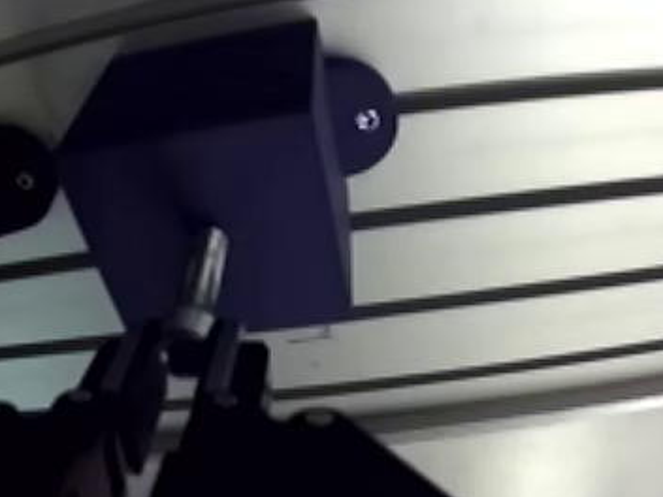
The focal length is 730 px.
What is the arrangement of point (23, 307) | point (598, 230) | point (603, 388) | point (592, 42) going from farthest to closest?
point (603, 388)
point (23, 307)
point (598, 230)
point (592, 42)

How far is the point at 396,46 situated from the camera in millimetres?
243

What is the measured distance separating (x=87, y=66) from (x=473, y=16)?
0.453 ft

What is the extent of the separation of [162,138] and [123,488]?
0.304 ft

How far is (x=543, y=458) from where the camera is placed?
0.380 meters

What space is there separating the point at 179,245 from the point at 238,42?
0.238 ft

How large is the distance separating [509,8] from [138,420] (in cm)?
18.0

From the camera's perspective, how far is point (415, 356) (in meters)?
0.339

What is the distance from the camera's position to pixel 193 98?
201 mm

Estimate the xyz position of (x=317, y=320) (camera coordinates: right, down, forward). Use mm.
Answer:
(-4, 23, 225)

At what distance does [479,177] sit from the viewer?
27.8 centimetres

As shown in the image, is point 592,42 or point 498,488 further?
point 498,488

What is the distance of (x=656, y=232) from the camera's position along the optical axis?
29.5 cm

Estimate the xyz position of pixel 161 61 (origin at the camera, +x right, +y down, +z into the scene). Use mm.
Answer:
(-56, -63, 230)

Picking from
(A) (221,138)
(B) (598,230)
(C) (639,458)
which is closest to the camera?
(A) (221,138)

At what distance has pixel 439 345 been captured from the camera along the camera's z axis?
33.6 centimetres

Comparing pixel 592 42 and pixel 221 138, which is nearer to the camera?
pixel 221 138

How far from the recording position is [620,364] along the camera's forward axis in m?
0.349

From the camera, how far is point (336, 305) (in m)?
0.222

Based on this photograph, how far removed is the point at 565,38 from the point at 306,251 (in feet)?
0.402

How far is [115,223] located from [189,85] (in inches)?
1.83

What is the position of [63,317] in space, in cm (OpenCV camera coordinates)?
(-12.6, 3.2, 32.2)

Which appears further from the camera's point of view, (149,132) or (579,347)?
(579,347)
